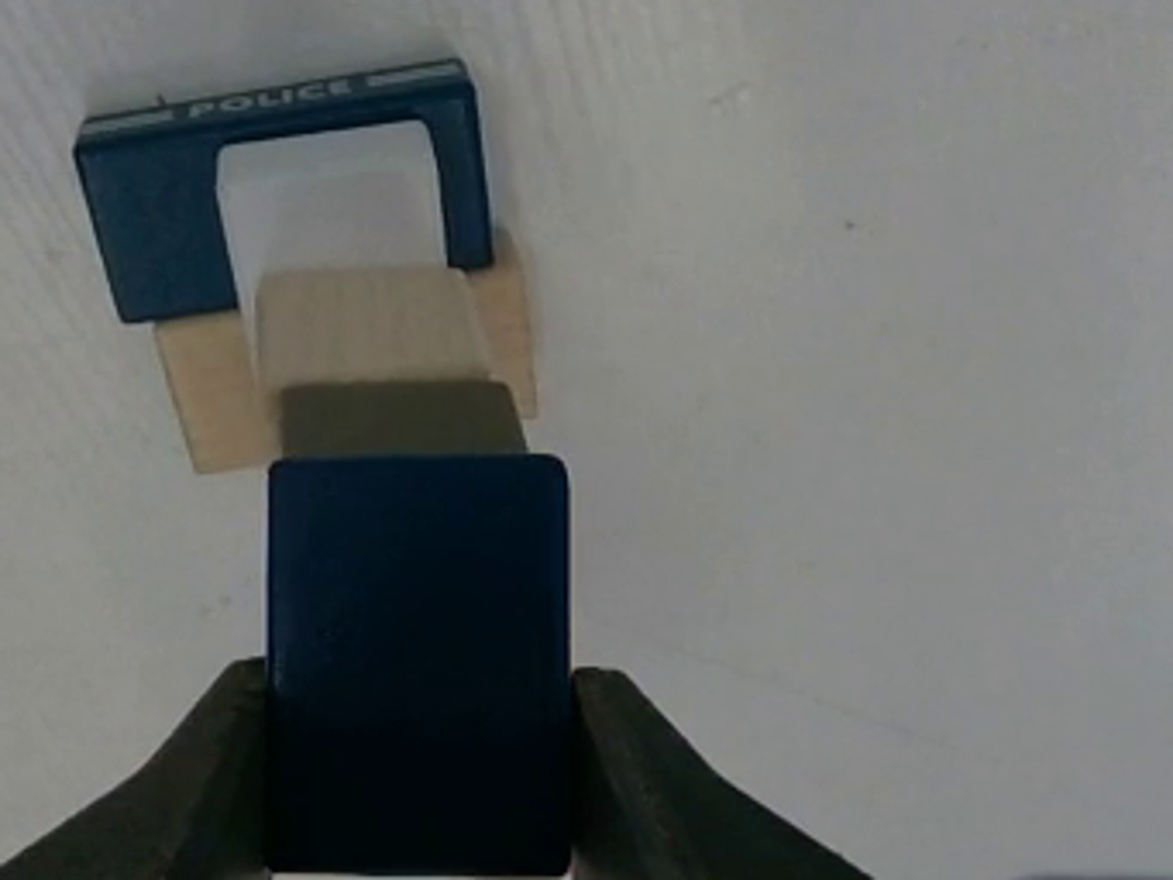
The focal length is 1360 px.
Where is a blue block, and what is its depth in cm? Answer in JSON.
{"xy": [414, 568], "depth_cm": 13.3}
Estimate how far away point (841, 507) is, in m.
0.264
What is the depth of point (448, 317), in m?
0.175
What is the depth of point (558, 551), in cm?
13.3
